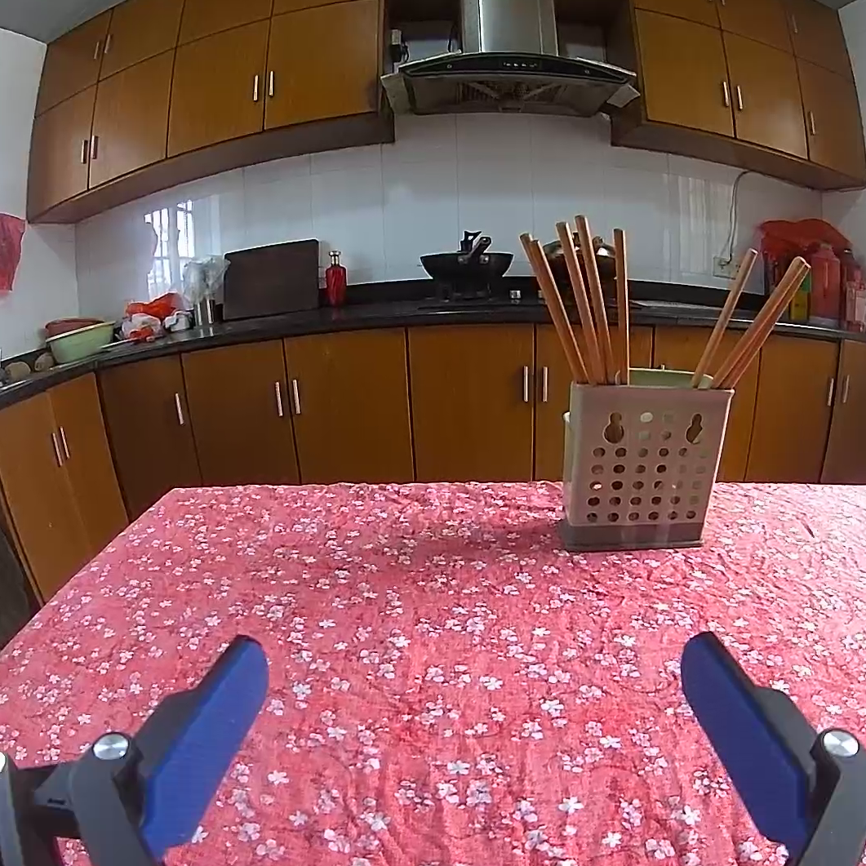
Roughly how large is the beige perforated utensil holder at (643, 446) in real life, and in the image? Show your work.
Real size ~ 15.5 cm
Opposite edges: (641, 548), (651, 369)
Size in the image = sqrt((651 - 641)**2 + (548 - 369)**2) = 179 px
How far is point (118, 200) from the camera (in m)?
1.487
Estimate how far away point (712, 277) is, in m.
1.867
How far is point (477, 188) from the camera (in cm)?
170.5
